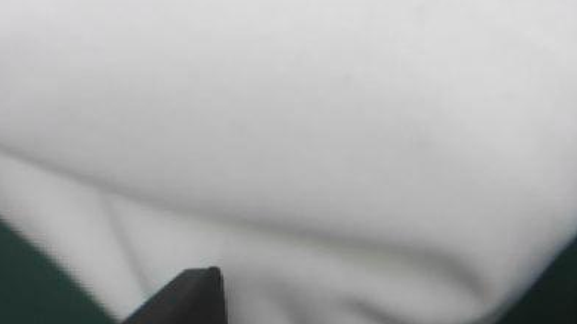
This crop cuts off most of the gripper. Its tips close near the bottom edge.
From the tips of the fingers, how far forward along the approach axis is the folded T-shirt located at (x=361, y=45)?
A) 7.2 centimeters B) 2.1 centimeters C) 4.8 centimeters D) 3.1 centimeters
B) 2.1 centimeters
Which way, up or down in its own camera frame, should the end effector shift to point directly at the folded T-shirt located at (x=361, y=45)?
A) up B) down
A) up
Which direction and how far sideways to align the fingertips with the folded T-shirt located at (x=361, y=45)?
Left: 0.6 centimeters.
